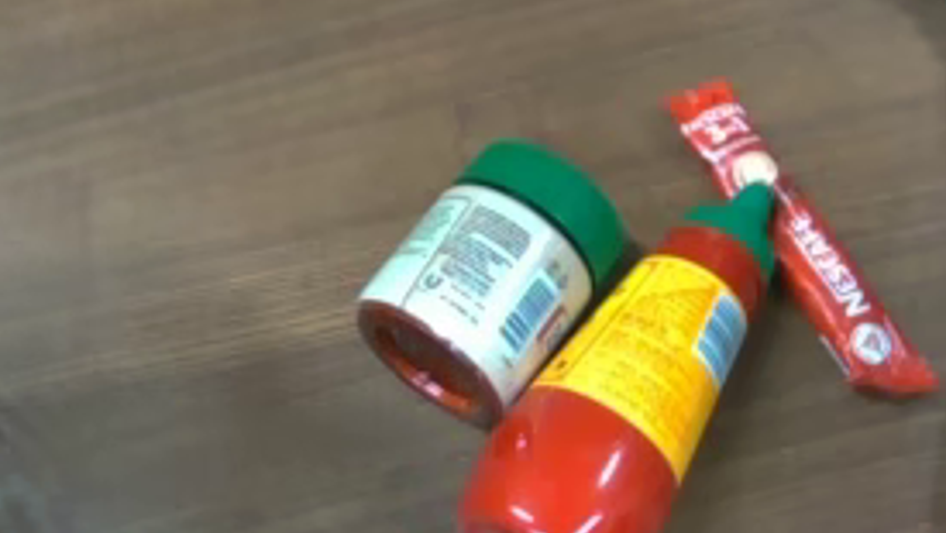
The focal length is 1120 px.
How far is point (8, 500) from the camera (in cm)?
41.1
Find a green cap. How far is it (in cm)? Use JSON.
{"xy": [744, 214], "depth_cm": 42.5}
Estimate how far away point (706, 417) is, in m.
0.376
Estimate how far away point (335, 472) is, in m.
0.409
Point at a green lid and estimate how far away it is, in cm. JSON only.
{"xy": [514, 166], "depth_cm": 39.8}
